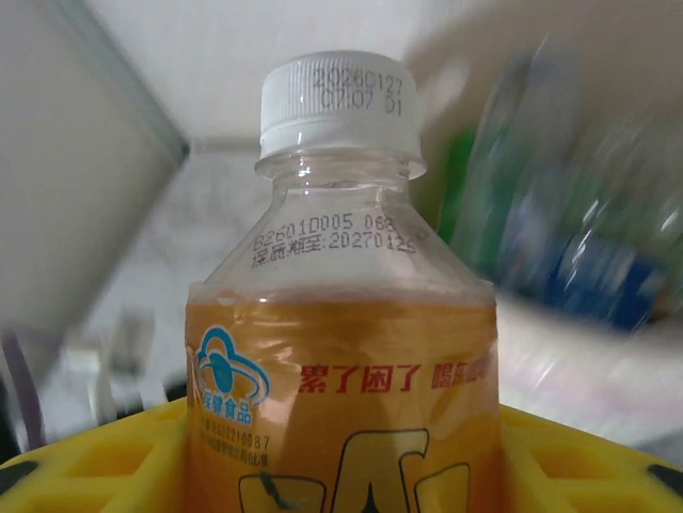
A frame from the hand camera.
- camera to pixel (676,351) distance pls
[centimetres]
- About 13.4 centimetres
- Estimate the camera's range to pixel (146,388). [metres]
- About 0.545 metres
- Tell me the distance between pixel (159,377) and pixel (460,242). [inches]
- About 18.3 inches
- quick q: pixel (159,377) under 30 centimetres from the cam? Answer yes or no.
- No
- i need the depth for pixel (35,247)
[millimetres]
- About 637 millimetres
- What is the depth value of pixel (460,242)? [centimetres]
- About 24.0 centimetres
